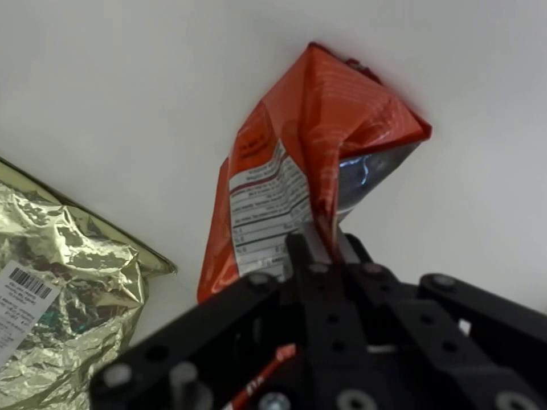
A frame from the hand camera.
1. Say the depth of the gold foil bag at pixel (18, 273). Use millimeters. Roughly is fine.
410 millimetres
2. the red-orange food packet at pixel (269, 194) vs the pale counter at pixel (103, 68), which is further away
The pale counter
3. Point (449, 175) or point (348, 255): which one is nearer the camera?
Point (348, 255)
